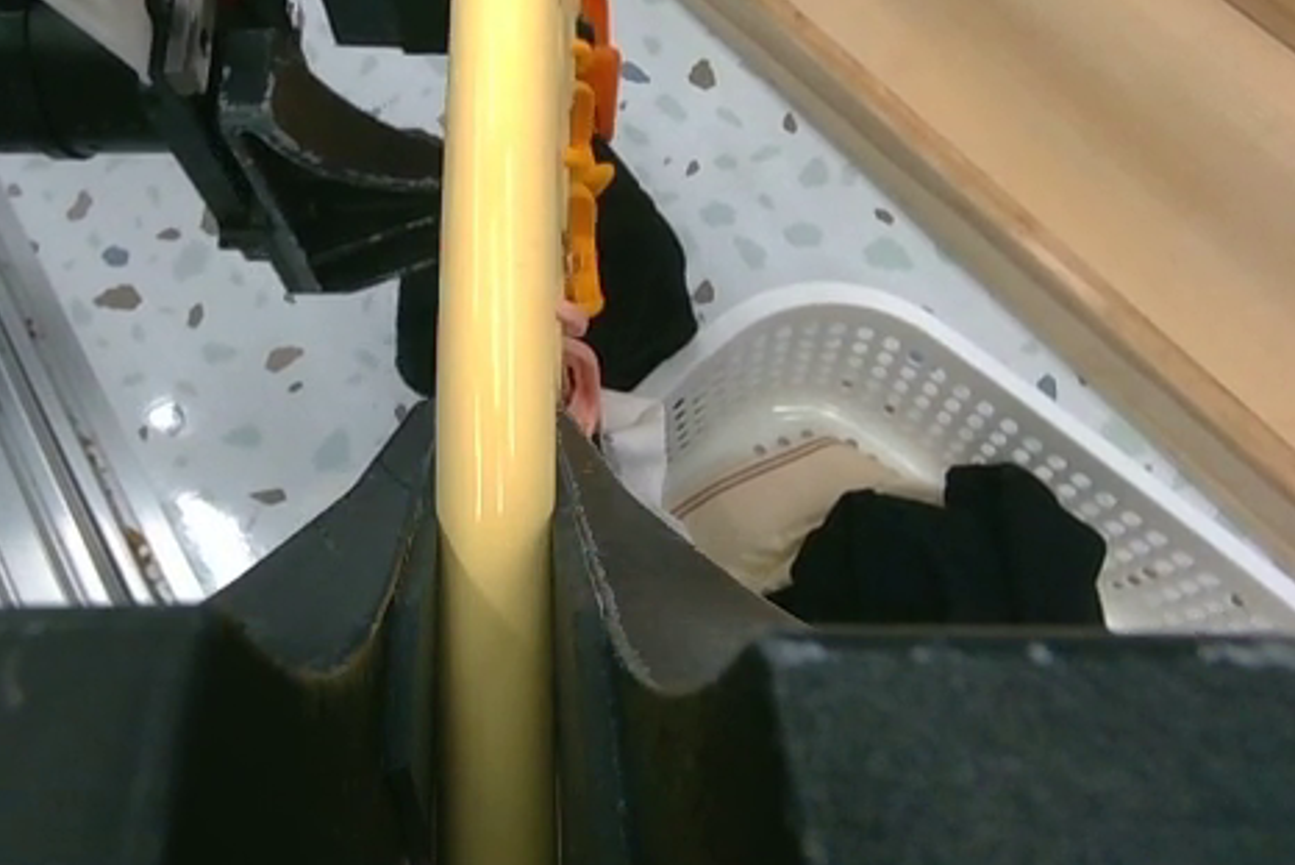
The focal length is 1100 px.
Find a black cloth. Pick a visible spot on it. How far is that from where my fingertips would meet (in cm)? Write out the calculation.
Where the fingertips would meet: pixel (495, 427), depth ≈ 14.9 cm
Black cloth: pixel (987, 557), depth ≈ 41.7 cm
Forward = object depth − fingertip depth = 41.7 − 14.9 = 26.8 cm
Right of the fingertips ≈ 18.6 cm
Down from the fingertips ≈ 8.3 cm
Distance = √(forward² + right² + down²) = √(26.8² + 18.6² + 8.3²) = 33.7 cm
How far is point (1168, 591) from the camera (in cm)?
45.0
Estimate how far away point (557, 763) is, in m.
0.095
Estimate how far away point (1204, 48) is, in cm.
58.2
